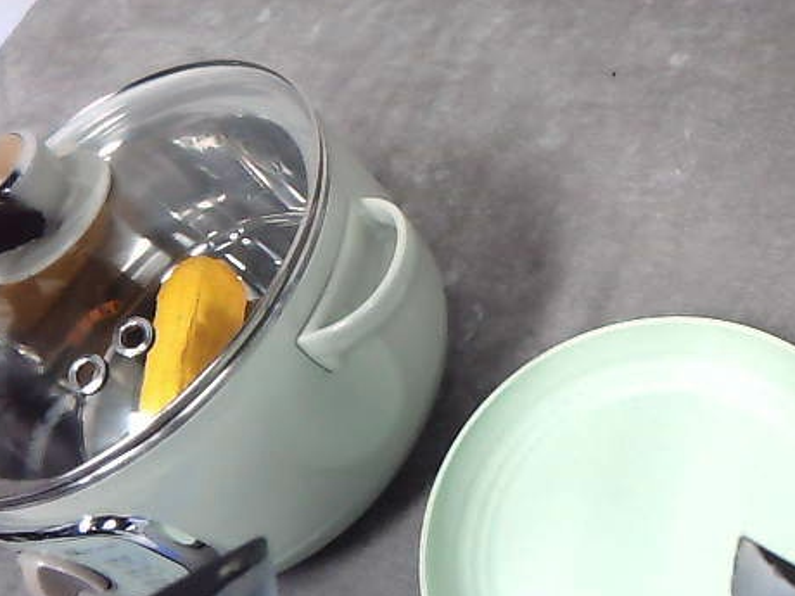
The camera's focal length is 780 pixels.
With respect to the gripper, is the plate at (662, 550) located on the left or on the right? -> Right.
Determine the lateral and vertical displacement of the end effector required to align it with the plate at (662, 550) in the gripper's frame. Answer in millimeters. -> 69 millimeters right, then 107 millimeters down.
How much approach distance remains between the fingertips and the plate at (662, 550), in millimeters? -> ~176 millimeters.
